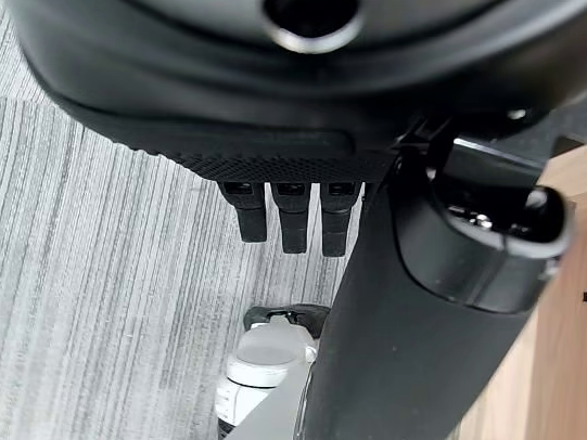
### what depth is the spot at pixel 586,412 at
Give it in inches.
23.7 inches

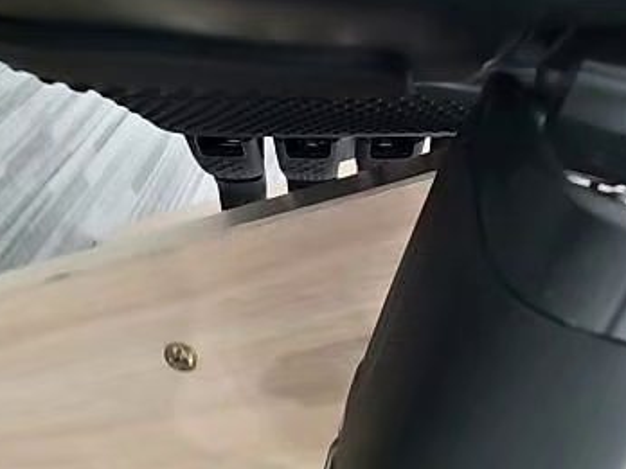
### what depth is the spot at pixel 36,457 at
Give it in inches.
5.7 inches

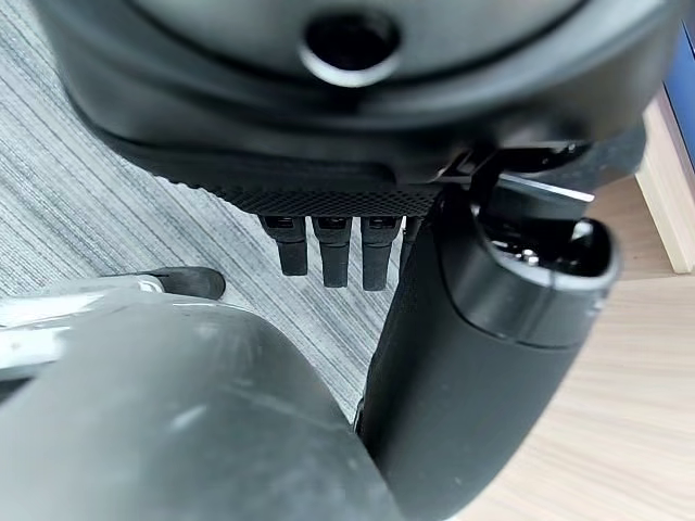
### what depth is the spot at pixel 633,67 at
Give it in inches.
1.6 inches

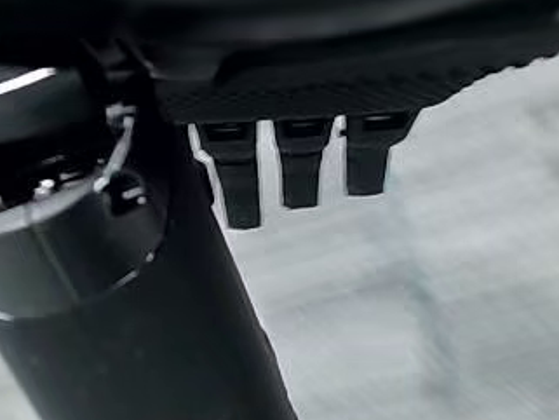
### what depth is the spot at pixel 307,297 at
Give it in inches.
23.1 inches

